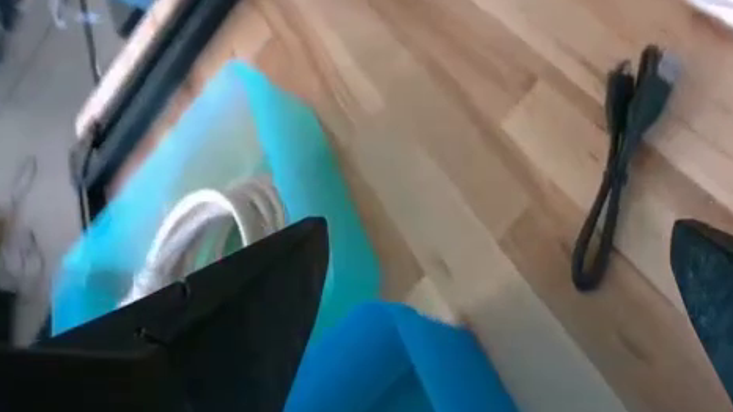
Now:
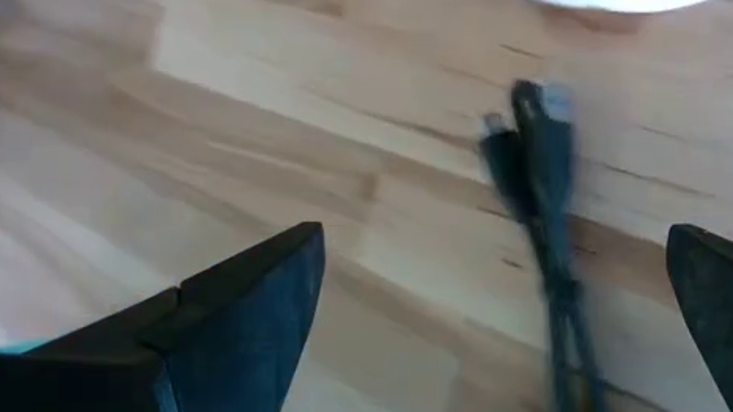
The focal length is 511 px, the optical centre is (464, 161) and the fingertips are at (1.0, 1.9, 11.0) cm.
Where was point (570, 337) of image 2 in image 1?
[606, 211]
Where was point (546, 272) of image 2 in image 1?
[611, 166]
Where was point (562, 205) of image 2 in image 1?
[642, 132]
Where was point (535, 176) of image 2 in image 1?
[631, 108]
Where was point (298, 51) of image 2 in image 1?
out of view
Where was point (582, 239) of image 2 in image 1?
[644, 157]
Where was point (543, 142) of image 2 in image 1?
[645, 89]
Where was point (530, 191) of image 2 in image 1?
[625, 116]
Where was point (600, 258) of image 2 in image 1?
[648, 172]
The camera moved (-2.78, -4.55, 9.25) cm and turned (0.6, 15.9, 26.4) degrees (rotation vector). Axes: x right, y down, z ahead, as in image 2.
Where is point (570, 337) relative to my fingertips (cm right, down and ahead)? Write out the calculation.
Match in image 1: (606, 211)
Lens distortion: small
Corrected for the turn = (606, 211) rotated by (-0.6, -15.9, -26.4) degrees = (474, 180)
Shift in y = 180 − 337 = -157 px
Pixels from centre = 180 − 161 = 19 px
Depth = (focal length × move down − pixels from centre × move ahead) ÷ shift = (511 × (-4.55) − 19 × 9.25) ÷ (-157) = (-2325.05 − 175.75) ÷ (-157) = -2500.8 ÷ (-157) = 15.9 cm
Right of the camera = (x − centre x) × depth ÷ focal length = (570 − 464) × 15.9 ÷ 511 = 3.3 cm
Down from the camera = (y − centre y) × depth ÷ focal length = (337 − 161) × 15.9 ÷ 511 = 5.5 cm
From the fingertips = (right, down, depth) − fingertips = (3.3, 5.5, 15.9) − (1.0, 1.9, 11.0) = (2.3, 3.6, 4.9) cm
Would closing now pinch that exact spot? no
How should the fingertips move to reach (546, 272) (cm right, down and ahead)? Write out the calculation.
Match in image 1: (611, 166)
Lens distortion: small
Corrected for the turn = (611, 166) rotated by (-0.6, -15.9, -26.4) degrees = (459, 139)
Shift in y = 139 − 272 = -133 px
Pixels from centre = 139 − 161 = -22 px
Depth = (focal length × move down − pixels from centre × move ahead) ÷ shift = (511 × (-4.55) − (-22) × 9.25) ÷ (-133) = (-2325.05 − (-203.5)) ÷ (-133) = -2121.55 ÷ (-133) = 16.0 cm
Right of the camera = (x − centre x) × depth ÷ focal length = (546 − 464) × 16.0 ÷ 511 = 2.6 cm
Down from the camera = (y − centre y) × depth ÷ focal length = (272 − 161) × 16.0 ÷ 511 = 3.5 cm
From the fingertips = (right, down, depth) − fingertips = (2.6, 3.5, 16.0) − (1.0, 1.9, 11.0) = (1.6, 1.6, 5.0) cm
Would closing now pinch that exact spot? no
